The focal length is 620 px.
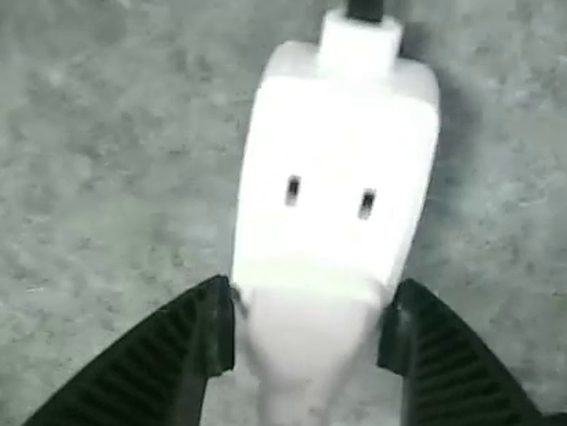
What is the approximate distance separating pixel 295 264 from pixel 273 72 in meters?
0.033

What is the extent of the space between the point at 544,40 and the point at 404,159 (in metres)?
0.031

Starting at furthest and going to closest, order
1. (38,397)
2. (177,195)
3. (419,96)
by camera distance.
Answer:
(38,397) → (177,195) → (419,96)

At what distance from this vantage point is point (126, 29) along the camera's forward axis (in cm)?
11.2

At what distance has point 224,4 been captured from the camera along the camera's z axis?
0.346ft

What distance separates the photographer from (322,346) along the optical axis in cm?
11.0

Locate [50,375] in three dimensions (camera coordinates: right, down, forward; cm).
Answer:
(-6.5, 4.5, 17.7)

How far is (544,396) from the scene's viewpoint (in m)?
0.144

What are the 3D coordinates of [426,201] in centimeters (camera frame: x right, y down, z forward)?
(2.8, -0.2, 12.0)

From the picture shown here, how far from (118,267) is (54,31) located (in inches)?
2.22

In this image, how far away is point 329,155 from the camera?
0.308 ft

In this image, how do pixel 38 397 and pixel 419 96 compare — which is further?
pixel 38 397

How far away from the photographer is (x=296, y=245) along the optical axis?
0.342 feet

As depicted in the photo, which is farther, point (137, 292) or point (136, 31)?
point (137, 292)

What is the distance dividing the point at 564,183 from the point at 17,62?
105mm

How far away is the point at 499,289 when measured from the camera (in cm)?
12.9

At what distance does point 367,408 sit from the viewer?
0.159 meters

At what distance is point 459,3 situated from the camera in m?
0.097

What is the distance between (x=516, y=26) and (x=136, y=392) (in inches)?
3.22

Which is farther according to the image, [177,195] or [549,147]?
[177,195]

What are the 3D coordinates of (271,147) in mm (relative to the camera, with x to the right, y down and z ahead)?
(-2, -10, 95)

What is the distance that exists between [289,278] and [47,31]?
64mm

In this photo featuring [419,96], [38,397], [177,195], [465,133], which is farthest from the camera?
[38,397]
